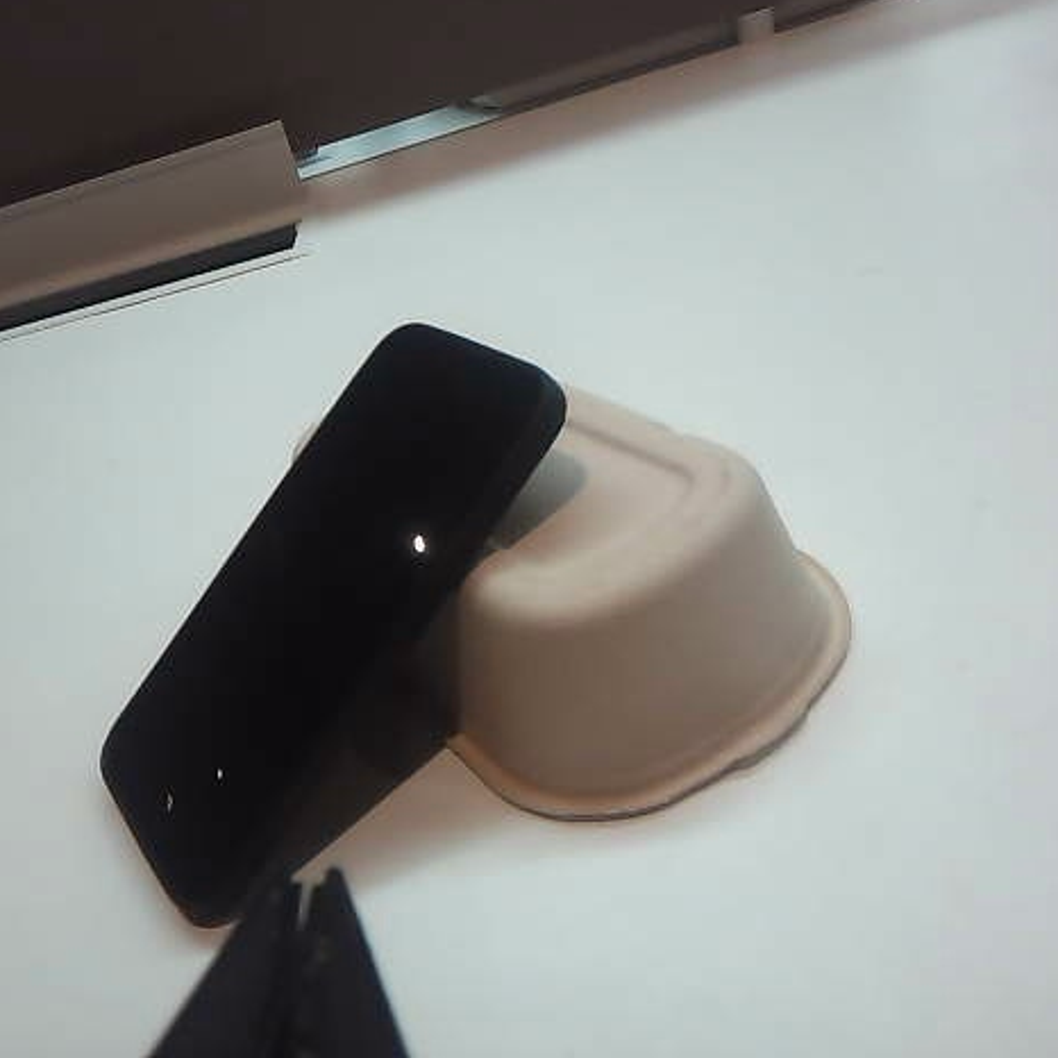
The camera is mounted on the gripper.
- Suppose two grippers wait at opposite side edges of the image. Which one, right or left, has the longer reach to the phone?
- right
- For a narrow frame that holds only half the photo, right or left, which half should go in so the phone is excluded?
- right
